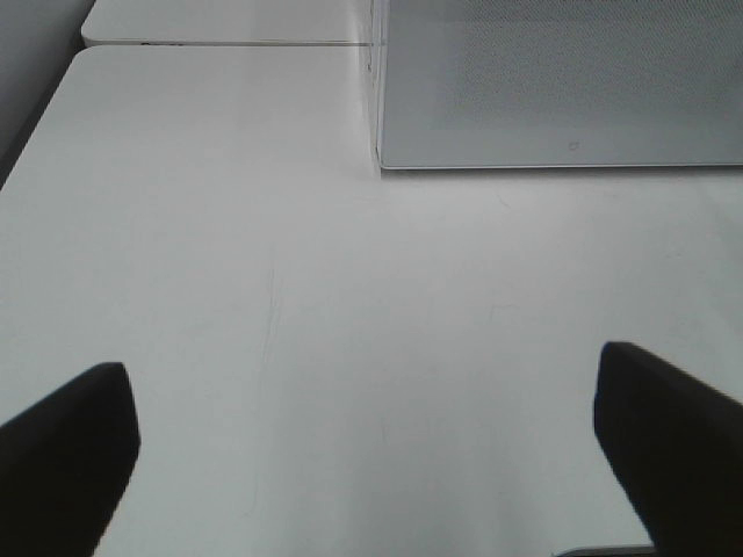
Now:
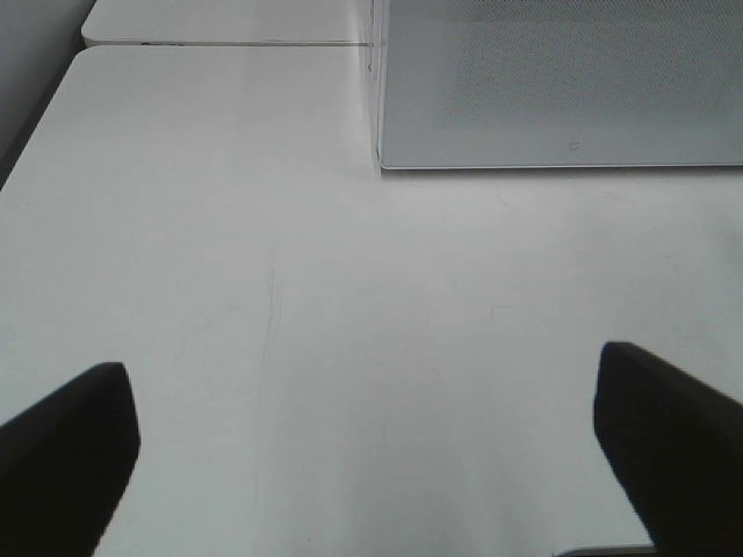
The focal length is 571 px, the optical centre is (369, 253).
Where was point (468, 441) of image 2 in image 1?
[467, 441]
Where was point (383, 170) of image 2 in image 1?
[383, 170]
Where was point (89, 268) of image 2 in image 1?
[89, 268]
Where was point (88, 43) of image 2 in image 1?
[88, 43]
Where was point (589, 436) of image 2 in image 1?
[588, 437]
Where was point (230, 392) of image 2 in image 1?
[229, 393]
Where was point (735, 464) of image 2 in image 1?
on the gripper
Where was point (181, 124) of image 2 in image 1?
[181, 124]
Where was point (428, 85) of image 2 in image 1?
[428, 85]
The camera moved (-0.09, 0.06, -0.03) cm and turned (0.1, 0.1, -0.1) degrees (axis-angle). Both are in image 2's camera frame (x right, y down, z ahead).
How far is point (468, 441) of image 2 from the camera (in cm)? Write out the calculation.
Match in image 1: (467, 441)
Lens distortion: small
Without the rotation = (467, 441) rotated by (-0.1, -0.1, 0.1) degrees = (466, 442)
Shift in x = 466 - 468 = -2 px, too small to triangulate
Estimated depth ≈ 37.7 cm
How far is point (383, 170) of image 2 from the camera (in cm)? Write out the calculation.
Match in image 1: (383, 170)
Lens distortion: small
Without the rotation = (383, 170) rotated by (-0.1, -0.1, 0.1) degrees = (382, 171)
Shift in x = 382 - 383 = -1 px, too small to triangulate
Estimated depth ≈ 55.3 cm
